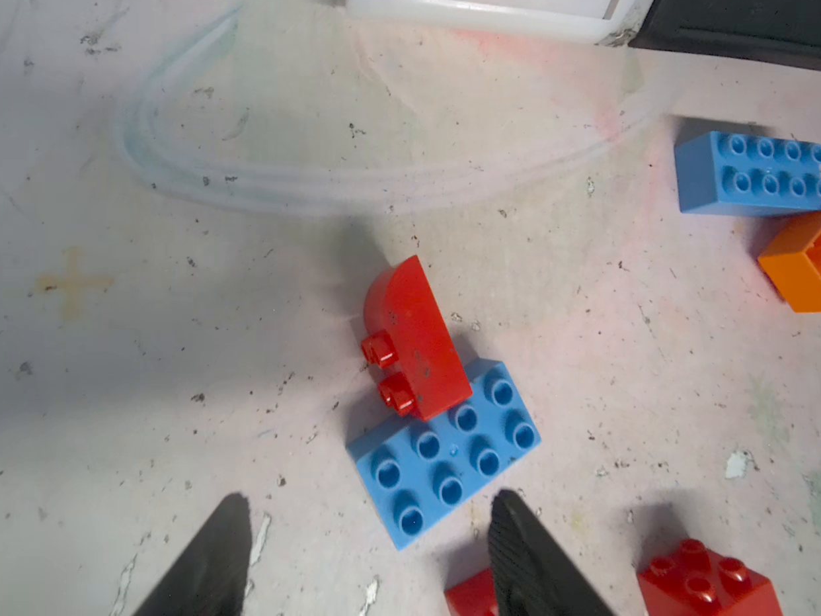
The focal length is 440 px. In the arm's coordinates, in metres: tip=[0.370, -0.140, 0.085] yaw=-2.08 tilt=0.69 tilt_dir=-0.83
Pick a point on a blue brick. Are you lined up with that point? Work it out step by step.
Blue brick: pixel (425, 465)
Where the gripper would land, going straight down: (321, 429)
Error right in the image ≈ 0.034 m
Error up in the image ≈ -0.010 m
Image right, in the arm's axes = (cos(yaw), sin(yaw)) = (cos(-2.08), sin(-2.08)) = (-0.487, -0.873)
Image up, in the arm's axes = (-sin(yaw), cos(yaw)) = (0.873, -0.487)
Move = error right × image right + error up × image up = 0.034 × (-0.487, -0.873) + (-0.010) × (0.873, -0.487) = (-0.025, -0.025) m
Target = tip + move = (0.370, -0.140) + (-0.025, -0.025) = (0.345, -0.165) m
Distance to move = √((-0.025)² + (-0.025)²) = 0.035 m
Lined up (within 0.02 m)? 0.035 ≥ 0.02, so no
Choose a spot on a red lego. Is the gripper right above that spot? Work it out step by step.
Red lego: pixel (407, 341)
Where the gripper would land, going straight down: (321, 429)
Error right in the image ≈ 0.023 m
Error up in the image ≈ 0.030 m
Image right, in the arm's axes = (cos(yaw), sin(yaw)) = (cos(-2.08), sin(-2.08)) = (-0.487, -0.873)
Image up, in the arm's axes = (-sin(yaw), cos(yaw)) = (0.873, -0.487)
Move = error right × image right + error up × image up = 0.023 × (-0.487, -0.873) + 0.030 × (0.873, -0.487) = (0.015, -0.035) m
Target = tip + move = (0.370, -0.140) + (0.015, -0.035) = (0.385, -0.175) m
Distance to move = √(0.015² + (-0.035)²) = 0.038 m
Lined up (within 0.02 m)? 0.038 ≥ 0.02, so no
